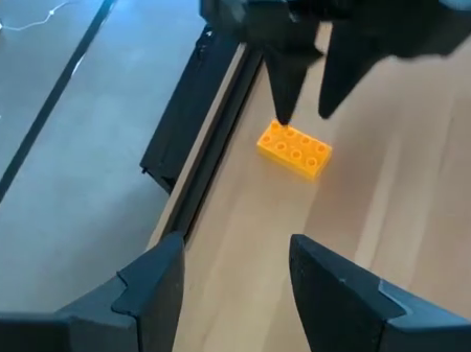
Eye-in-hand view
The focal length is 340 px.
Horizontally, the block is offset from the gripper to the right.
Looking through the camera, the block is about 33.4 cm away.
